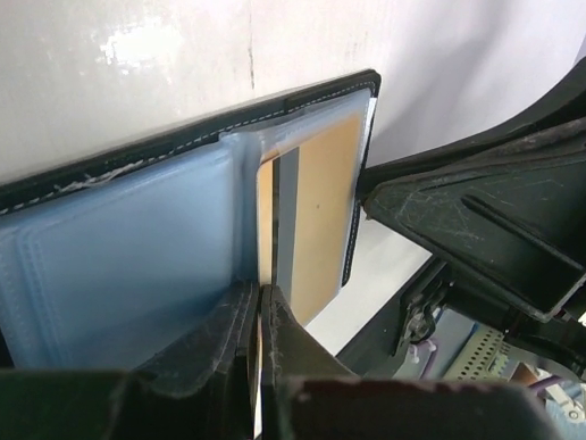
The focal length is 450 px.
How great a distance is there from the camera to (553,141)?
16.8 centimetres

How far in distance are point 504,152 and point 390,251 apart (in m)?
0.119

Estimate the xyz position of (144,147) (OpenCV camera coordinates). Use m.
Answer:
(-0.034, -0.017, 0.103)

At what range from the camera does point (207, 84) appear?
11.3 centimetres

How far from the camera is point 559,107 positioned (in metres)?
0.190

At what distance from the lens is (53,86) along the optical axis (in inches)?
3.28

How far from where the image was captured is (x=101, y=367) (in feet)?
0.358

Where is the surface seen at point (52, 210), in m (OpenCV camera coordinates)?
(-0.047, -0.002, 0.085)

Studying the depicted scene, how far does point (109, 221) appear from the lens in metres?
0.096

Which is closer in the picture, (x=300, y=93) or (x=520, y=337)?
(x=300, y=93)

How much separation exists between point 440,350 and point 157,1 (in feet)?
1.938

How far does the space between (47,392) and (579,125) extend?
191 mm

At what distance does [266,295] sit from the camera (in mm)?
126

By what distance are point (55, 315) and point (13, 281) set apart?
13 millimetres

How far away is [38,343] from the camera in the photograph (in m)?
0.092

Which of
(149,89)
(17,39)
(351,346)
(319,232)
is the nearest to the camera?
(17,39)

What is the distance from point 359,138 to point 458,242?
5.6 centimetres

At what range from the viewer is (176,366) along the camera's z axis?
76mm

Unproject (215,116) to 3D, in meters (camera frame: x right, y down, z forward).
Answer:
(-0.021, -0.027, 0.118)

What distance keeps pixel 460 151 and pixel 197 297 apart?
12.4cm

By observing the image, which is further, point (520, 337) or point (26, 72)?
point (520, 337)

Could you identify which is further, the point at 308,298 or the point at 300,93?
the point at 308,298

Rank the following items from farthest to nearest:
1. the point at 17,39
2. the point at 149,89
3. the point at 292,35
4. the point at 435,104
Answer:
the point at 435,104 > the point at 292,35 > the point at 149,89 > the point at 17,39
